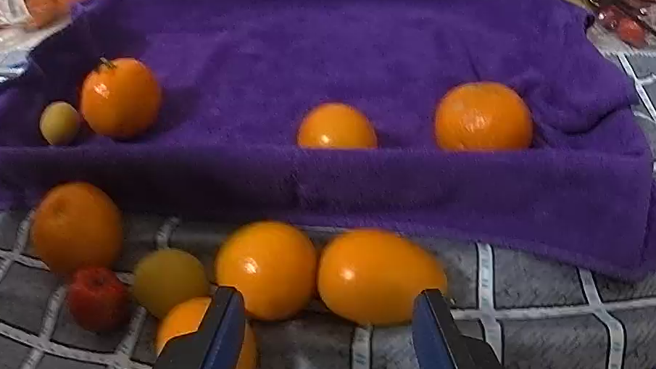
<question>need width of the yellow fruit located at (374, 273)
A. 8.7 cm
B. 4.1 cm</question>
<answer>B</answer>
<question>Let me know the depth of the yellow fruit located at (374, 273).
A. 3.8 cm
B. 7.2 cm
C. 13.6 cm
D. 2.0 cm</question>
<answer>C</answer>
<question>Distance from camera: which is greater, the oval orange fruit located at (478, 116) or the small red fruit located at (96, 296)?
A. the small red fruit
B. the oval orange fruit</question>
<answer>B</answer>
